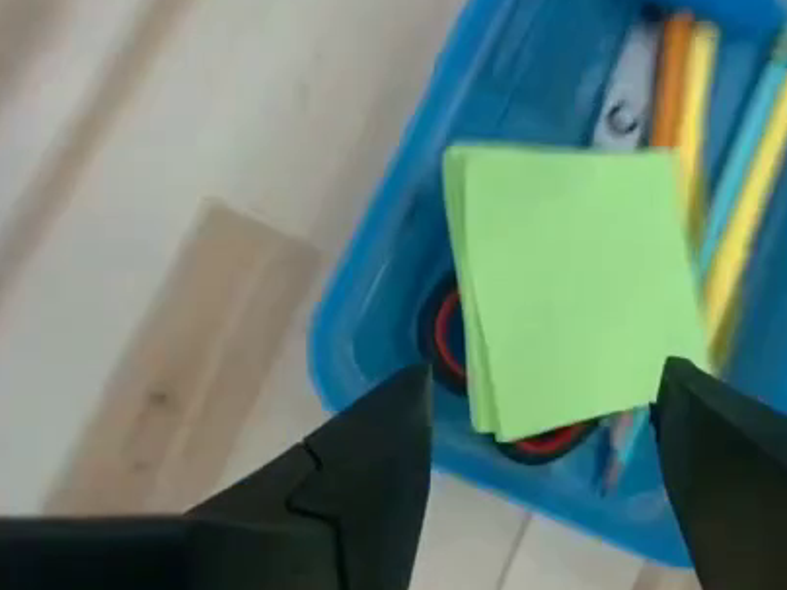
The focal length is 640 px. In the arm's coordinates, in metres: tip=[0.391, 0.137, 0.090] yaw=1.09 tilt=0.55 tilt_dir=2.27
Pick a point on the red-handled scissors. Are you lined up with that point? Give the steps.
Red-handled scissors: at (441, 331)
Going straight down, the gripper lands at: (481, 385)
Gap right in the picture ≈ -0.007 m
Gap up in the picture ≈ 0.015 m
Picture right, in the arm's axes = (cos(yaw), sin(yaw)) = (cos(1.09), sin(1.09)) = (0.462, 0.887)
Picture up, in the arm's axes = (-sin(yaw), cos(yaw)) = (-0.887, 0.462)
Move = gap right × picture right + gap up × picture up = -0.007 × (0.462, 0.887) + 0.015 × (-0.887, 0.462) = (-0.017, 0.001) m
Goal = tip + move = (0.391, 0.137) + (-0.017, 0.001) = (0.374, 0.138) m
Length of the move = √((-0.017)² + 0.001²) = 0.017 m
Lined up (within 0.02 m)? 0.017 < 0.02, so yes
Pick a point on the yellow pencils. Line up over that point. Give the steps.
Yellow pencils: at (764, 168)
Going straight down, the gripper lands at: (481, 385)
Gap right in the picture ≈ 0.107 m
Gap up in the picture ≈ 0.073 m
Picture right, in the arm's axes = (cos(yaw), sin(yaw)) = (cos(1.09), sin(1.09)) = (0.462, 0.887)
Picture up, in the arm's axes = (-sin(yaw), cos(yaw)) = (-0.887, 0.462)
Move = gap right × picture right + gap up × picture up = 0.107 × (0.462, 0.887) + 0.073 × (-0.887, 0.462) = (-0.015, 0.129) m
Goal = tip + move = (0.391, 0.137) + (-0.015, 0.129) = (0.376, 0.266) m
Length of the move = √((-0.015)² + 0.129²) = 0.130 m
Lined up before the move (within 0.02 m)? 0.130 ≥ 0.02, so no
